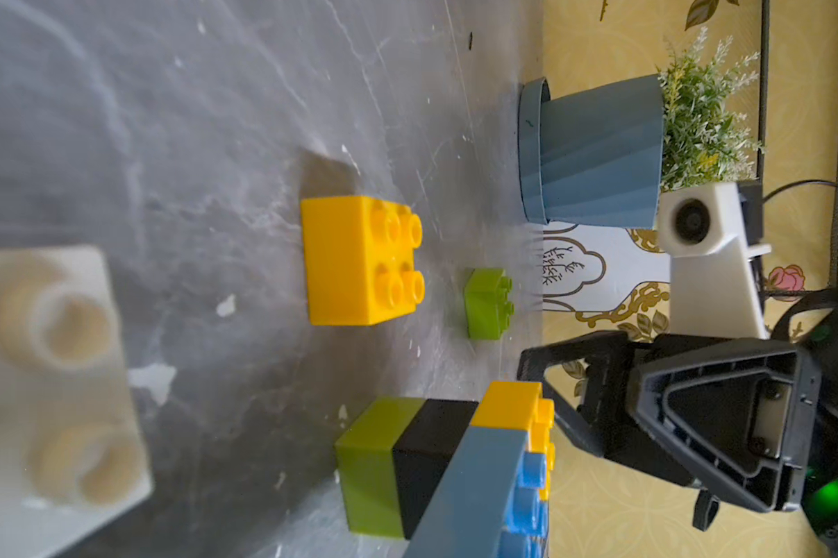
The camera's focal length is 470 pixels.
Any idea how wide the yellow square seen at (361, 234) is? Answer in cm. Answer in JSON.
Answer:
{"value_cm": 3.2}
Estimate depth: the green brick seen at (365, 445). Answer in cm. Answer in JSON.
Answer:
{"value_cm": 14.0}
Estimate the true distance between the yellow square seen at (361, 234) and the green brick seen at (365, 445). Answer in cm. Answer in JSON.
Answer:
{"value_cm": 5.9}
